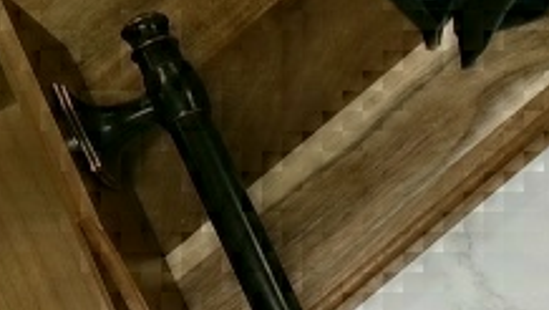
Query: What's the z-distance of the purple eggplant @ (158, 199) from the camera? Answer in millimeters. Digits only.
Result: No purple eggplant visible
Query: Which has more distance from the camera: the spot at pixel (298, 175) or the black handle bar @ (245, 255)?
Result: spot at pixel (298, 175)
